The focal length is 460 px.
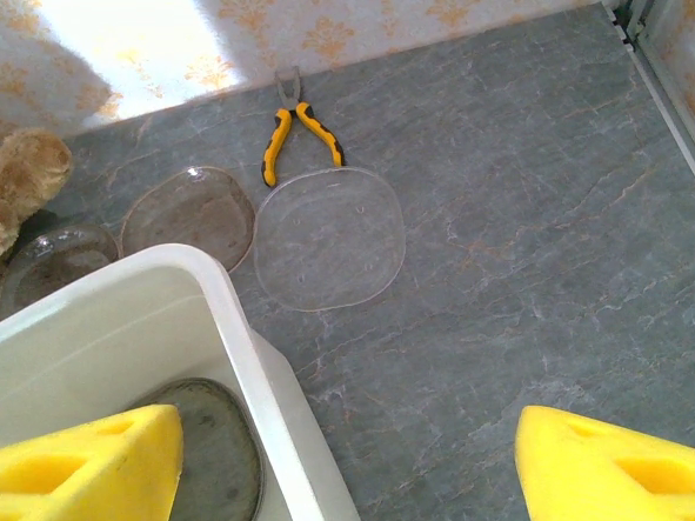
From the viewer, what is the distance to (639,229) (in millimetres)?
399

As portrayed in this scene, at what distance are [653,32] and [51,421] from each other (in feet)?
2.308

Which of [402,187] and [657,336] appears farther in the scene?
[402,187]

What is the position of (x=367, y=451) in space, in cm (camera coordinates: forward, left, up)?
(37.5, -1.6, -15.5)

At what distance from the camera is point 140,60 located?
50.6 cm

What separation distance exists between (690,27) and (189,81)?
0.545 meters

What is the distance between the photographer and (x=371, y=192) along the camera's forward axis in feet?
1.528

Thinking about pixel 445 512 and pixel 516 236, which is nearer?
pixel 445 512

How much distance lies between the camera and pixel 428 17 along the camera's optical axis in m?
0.504

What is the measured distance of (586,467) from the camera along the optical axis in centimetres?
6.8

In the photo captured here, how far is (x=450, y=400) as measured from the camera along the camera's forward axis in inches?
14.84

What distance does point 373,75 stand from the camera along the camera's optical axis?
1.722 ft

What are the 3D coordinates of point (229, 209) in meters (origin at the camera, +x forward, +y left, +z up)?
(0.492, 0.126, 0.054)

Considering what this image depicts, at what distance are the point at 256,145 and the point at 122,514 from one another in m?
0.483

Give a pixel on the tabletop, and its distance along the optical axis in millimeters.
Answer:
(520, 247), 414 millimeters

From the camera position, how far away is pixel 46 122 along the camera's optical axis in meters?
0.565

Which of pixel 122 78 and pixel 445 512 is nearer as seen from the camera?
pixel 445 512

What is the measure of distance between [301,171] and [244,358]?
294mm
